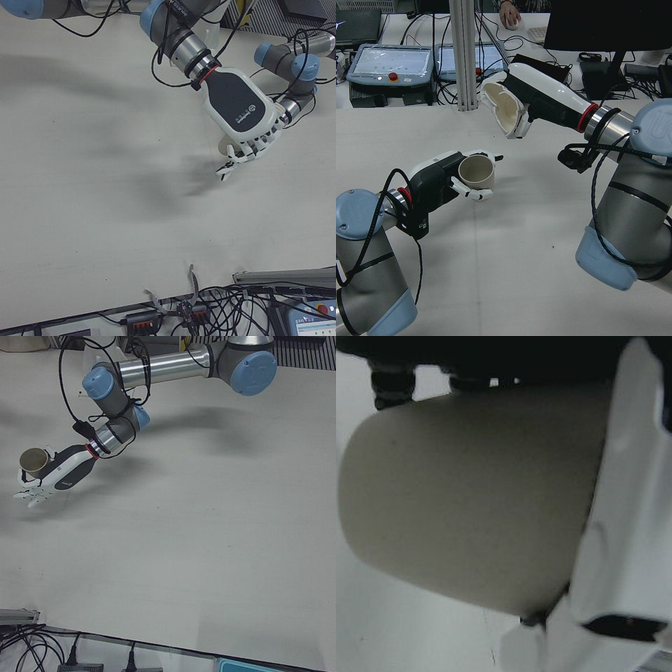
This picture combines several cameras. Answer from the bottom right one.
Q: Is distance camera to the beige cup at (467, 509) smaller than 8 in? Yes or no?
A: yes
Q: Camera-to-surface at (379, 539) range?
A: about 5.2 in
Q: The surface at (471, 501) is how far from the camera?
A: about 4.7 in
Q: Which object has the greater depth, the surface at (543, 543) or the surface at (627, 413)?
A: the surface at (543, 543)
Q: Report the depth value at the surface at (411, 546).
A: about 5.0 in
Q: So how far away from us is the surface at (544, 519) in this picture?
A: about 4.4 in
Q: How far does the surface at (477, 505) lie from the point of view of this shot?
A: about 4.6 in
